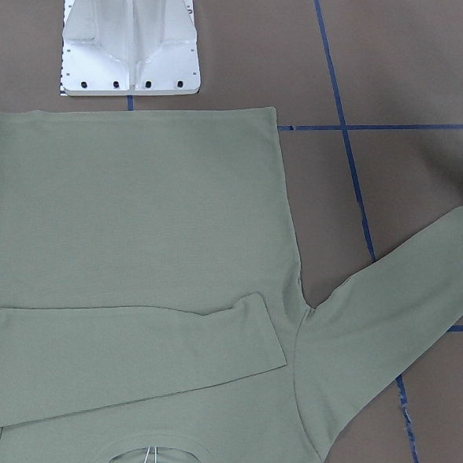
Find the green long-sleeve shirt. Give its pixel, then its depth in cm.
(148, 338), 83.3 cm
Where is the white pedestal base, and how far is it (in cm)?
(120, 36), 97.7 cm
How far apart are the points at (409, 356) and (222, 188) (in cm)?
40.8
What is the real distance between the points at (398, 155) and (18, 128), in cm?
69.7
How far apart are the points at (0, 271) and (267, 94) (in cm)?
60.1
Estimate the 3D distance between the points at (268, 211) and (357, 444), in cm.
39.6
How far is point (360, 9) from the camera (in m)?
1.160
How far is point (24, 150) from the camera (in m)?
0.968
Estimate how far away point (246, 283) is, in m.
0.880
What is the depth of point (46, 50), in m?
1.070
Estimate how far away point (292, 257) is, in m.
0.896
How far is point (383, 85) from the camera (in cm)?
107.2
